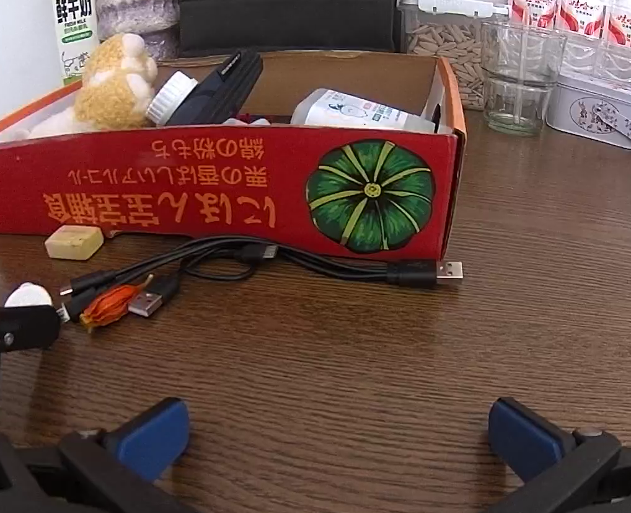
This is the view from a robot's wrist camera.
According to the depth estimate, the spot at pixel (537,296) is 0.207 meters from the camera.
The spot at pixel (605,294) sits 0.205 meters from the camera.
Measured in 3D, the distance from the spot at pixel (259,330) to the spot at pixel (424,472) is 0.092 meters.
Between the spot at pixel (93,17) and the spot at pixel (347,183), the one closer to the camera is the spot at pixel (347,183).
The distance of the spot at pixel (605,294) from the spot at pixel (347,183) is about 0.146 meters.
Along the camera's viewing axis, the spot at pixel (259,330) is 0.194 meters out.
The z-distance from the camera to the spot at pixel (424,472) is 0.135 meters.
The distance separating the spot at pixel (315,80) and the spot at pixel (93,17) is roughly 0.381 meters.
